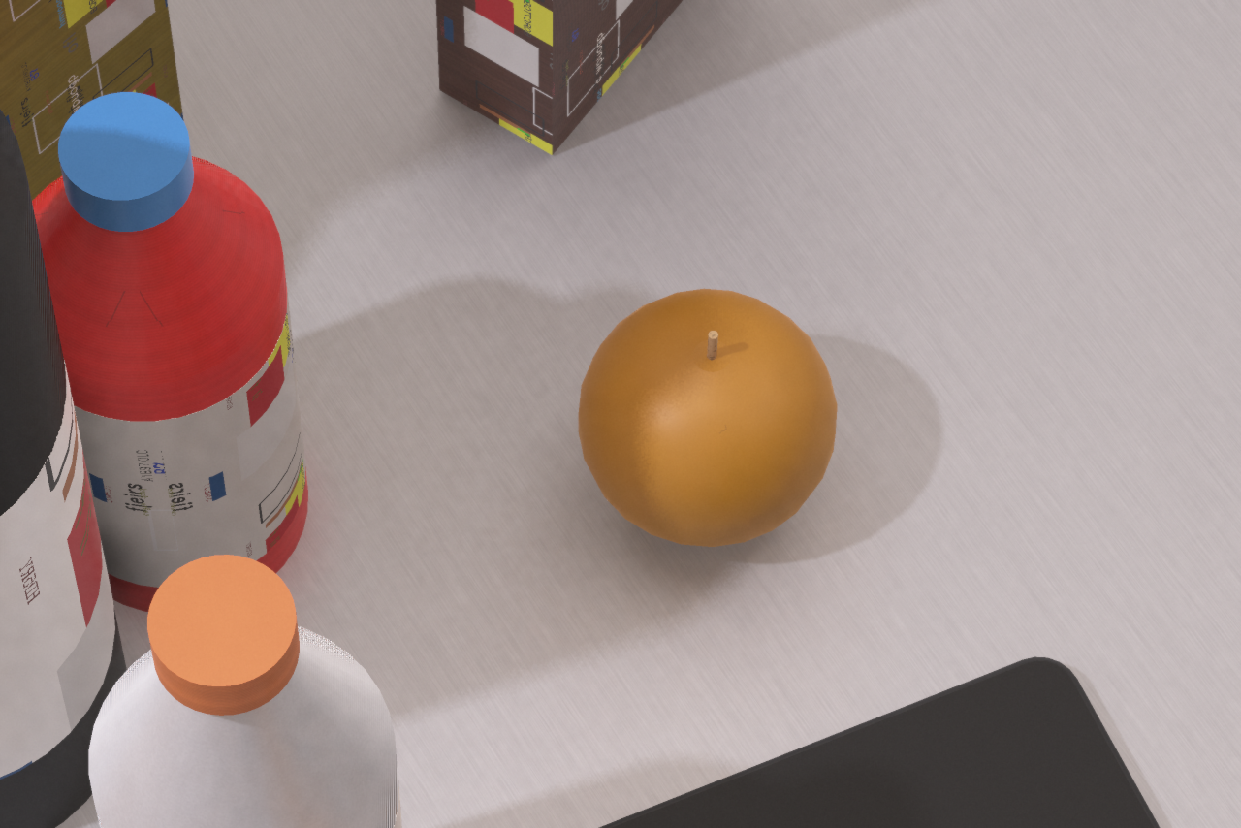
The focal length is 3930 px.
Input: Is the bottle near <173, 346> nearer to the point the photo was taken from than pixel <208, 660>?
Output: no
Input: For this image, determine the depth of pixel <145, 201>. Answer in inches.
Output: 35.2 inches
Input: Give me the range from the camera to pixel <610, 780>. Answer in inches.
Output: 39.5 inches
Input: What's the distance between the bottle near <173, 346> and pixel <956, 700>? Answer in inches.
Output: 9.0 inches
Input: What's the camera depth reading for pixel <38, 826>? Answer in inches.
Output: 38.9 inches
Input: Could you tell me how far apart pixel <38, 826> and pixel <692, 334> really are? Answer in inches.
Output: 8.1 inches
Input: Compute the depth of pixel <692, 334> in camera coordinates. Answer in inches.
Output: 39.3 inches
